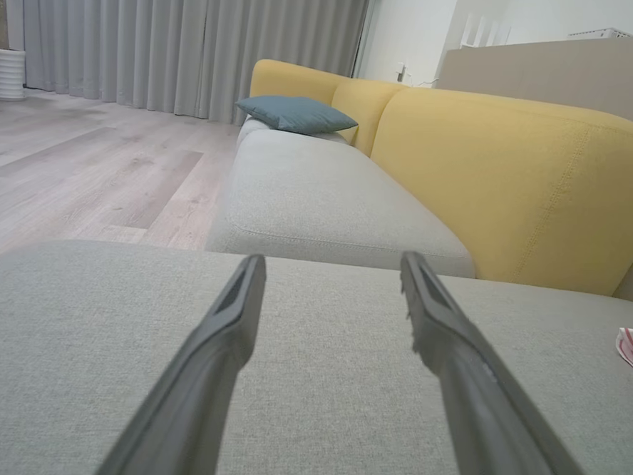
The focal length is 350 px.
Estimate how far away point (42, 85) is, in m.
3.124
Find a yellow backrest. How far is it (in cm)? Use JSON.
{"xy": [541, 176], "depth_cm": 67.7}
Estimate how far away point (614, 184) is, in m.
0.644
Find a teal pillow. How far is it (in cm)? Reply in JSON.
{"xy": [300, 115], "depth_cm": 167.1}
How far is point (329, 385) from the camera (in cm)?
28.6
